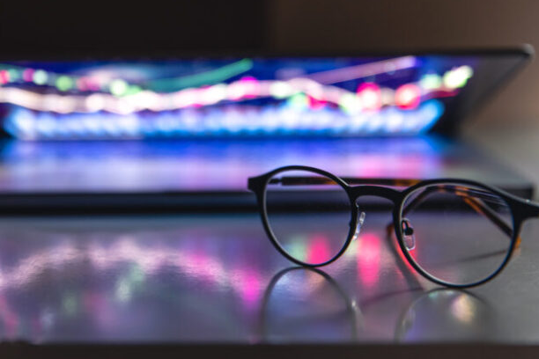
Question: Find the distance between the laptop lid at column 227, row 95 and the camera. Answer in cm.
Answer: Approx. 59.0cm

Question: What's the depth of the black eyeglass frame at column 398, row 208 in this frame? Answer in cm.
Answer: Approx. 41.1cm

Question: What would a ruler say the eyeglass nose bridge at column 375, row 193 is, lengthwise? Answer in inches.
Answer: Approx. 0.9in

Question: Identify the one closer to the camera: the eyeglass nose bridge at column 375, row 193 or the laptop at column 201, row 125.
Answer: The eyeglass nose bridge

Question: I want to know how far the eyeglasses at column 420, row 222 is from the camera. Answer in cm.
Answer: Approx. 47.2cm

